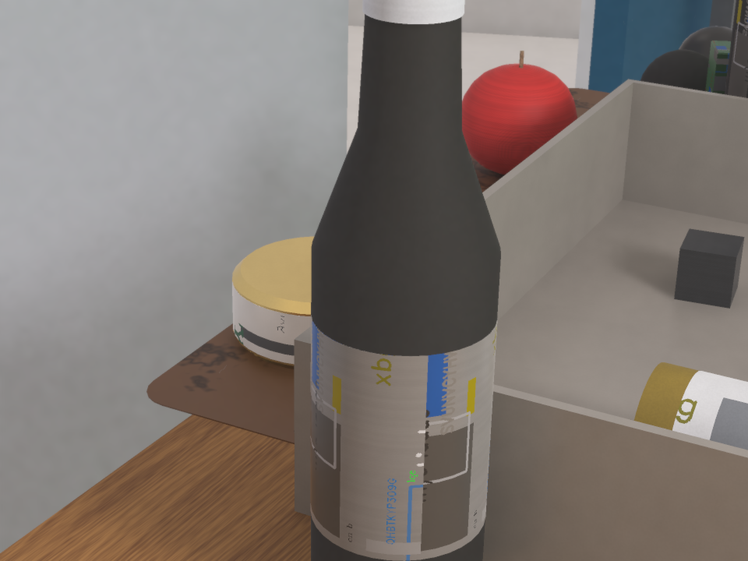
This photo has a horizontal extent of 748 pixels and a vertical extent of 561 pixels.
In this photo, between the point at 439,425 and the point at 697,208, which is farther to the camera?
the point at 697,208

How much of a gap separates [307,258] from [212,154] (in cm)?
46.2

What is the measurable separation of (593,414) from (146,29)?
636 millimetres

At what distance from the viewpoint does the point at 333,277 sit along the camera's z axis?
0.45 meters

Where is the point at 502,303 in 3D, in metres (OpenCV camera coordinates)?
(0.063, 0.011, 0.729)

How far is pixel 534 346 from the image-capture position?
0.70 meters

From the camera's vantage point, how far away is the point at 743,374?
0.68 meters

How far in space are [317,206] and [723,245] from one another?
0.62m

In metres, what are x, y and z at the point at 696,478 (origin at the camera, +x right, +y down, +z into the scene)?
(0.106, 0.065, 0.488)

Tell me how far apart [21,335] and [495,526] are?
54.9 cm

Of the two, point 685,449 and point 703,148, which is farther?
point 703,148

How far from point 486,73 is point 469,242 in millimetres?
472

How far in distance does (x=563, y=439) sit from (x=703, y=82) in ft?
1.68

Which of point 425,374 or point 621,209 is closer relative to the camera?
point 425,374

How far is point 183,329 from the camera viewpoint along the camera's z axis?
1176 mm

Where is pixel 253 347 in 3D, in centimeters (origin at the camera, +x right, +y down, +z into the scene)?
(-5.6, 3.1, 68.7)

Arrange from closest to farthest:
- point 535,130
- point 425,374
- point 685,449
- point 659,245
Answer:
point 425,374
point 685,449
point 659,245
point 535,130

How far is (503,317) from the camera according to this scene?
731 mm

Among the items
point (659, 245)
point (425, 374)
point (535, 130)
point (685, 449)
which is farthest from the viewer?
point (535, 130)

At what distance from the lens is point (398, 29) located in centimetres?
42.6

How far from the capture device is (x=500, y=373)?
678mm

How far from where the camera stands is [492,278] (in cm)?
45.8

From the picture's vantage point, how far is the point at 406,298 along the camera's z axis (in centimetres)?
44.3
